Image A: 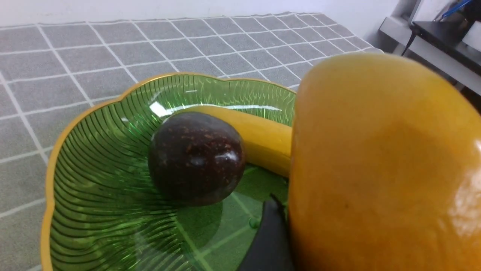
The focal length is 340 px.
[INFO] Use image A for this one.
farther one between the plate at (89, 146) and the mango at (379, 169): The plate.
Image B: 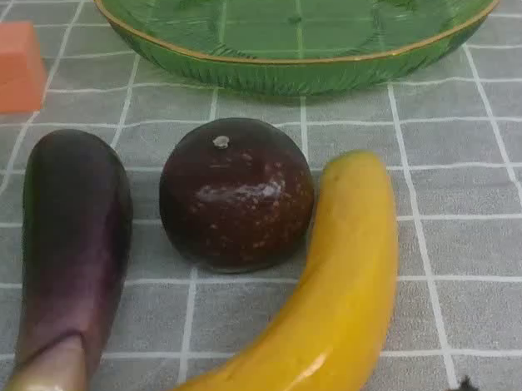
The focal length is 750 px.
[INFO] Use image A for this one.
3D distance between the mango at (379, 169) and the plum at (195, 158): 13.3 cm.
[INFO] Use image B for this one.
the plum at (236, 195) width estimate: 6.5 cm.
